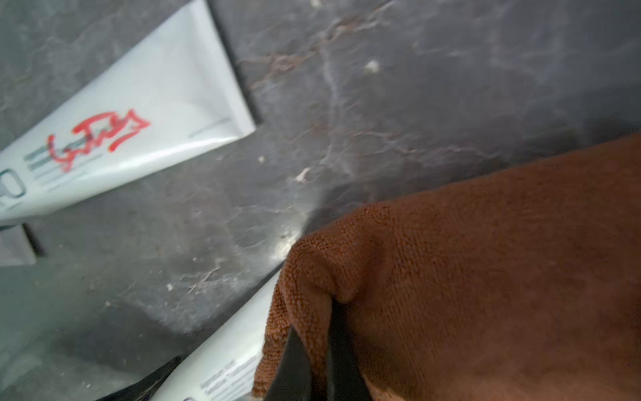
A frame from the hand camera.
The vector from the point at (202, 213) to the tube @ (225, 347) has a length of 2.6 inches.
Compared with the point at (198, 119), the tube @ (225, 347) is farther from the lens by 1.0 inches.
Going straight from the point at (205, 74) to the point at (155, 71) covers 0.8 inches.
